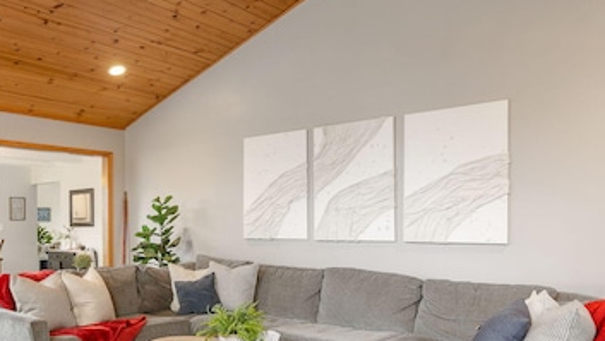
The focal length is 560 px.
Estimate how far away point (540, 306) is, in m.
3.168
